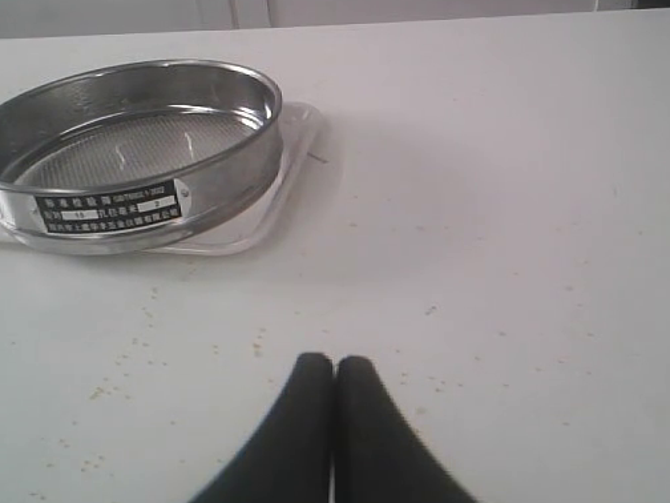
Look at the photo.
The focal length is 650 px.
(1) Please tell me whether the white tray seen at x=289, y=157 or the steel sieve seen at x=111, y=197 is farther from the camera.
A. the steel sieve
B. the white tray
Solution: B
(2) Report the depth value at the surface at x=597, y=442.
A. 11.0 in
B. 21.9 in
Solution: A
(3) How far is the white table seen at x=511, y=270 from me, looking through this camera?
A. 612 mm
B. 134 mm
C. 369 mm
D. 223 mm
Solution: C
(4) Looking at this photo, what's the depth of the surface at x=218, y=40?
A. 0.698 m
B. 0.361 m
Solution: A
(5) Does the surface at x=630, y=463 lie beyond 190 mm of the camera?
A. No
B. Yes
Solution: B
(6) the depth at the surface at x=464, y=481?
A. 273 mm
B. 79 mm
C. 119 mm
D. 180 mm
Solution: A
